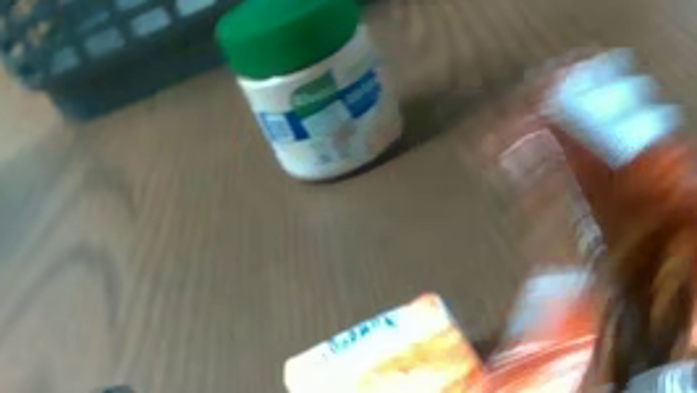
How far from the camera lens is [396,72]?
487mm

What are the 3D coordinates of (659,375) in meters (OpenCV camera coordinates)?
(0.034, 0.020, 0.093)

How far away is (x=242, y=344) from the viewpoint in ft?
1.094

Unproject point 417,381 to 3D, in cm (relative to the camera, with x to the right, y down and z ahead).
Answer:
(1.9, 4.9, 22.9)

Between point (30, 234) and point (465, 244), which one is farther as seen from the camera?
point (30, 234)

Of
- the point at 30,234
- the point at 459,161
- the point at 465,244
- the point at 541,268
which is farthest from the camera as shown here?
the point at 30,234

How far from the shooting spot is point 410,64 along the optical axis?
1.612 feet

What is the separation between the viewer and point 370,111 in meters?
0.395

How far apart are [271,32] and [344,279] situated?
0.113m

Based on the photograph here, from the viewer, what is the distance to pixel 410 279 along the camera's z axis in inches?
12.71

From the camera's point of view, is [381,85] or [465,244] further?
[381,85]

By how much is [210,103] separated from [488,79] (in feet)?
0.695

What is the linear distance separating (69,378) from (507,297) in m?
0.187

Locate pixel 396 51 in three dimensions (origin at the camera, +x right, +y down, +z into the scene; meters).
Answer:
(0.030, -0.089, 0.514)

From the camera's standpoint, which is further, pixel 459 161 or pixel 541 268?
pixel 459 161

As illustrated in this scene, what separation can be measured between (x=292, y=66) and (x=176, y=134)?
0.619 feet

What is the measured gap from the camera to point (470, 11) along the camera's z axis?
0.521 meters

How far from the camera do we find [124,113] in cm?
61.8

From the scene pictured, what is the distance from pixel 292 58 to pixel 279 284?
9.8cm

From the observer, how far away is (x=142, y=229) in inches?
17.72

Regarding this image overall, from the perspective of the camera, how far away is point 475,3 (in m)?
0.527

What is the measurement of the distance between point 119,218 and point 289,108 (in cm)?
14.3

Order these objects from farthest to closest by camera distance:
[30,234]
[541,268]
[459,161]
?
1. [30,234]
2. [459,161]
3. [541,268]
